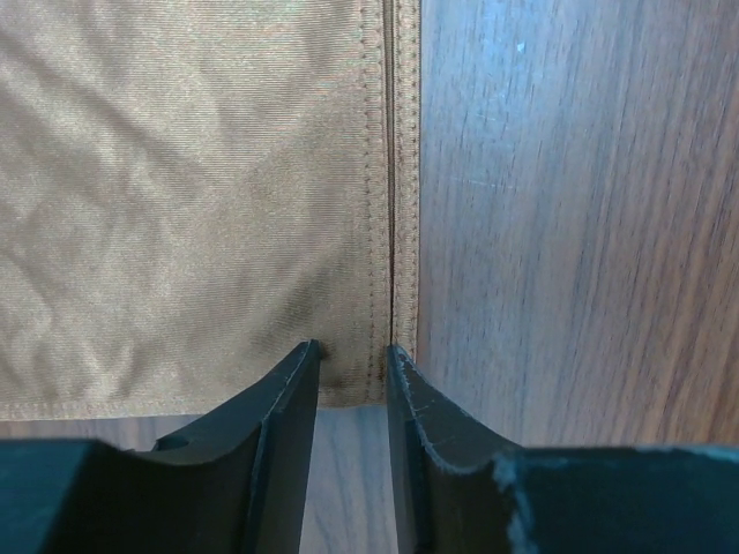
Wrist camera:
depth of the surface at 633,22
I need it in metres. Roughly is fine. 0.12m
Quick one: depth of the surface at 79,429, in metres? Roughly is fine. 0.17m
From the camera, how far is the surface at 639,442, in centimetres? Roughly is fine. 16cm
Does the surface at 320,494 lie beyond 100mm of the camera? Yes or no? Yes
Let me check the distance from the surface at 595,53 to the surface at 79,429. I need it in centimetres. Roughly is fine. 21cm
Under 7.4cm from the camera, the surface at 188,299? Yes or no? No
